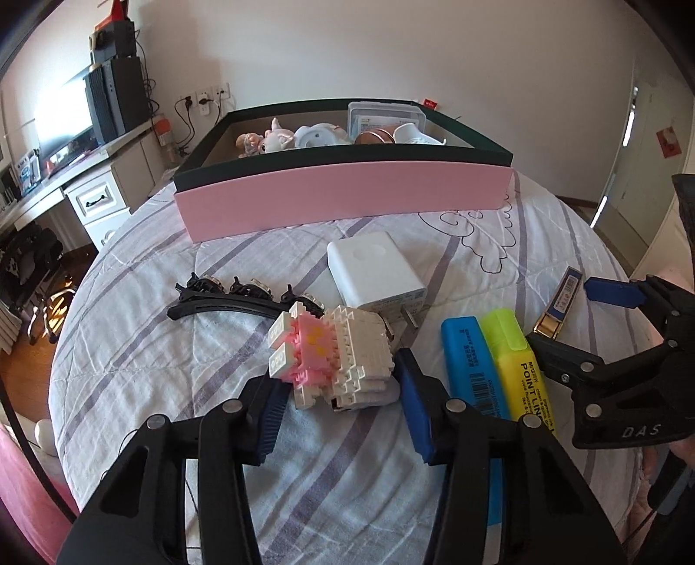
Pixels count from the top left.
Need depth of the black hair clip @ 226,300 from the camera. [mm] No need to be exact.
about 136 mm
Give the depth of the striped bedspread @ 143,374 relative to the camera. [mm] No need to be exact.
about 110 mm
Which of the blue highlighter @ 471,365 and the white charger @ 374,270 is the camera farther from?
the white charger
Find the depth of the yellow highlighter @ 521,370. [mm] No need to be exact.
about 103 mm
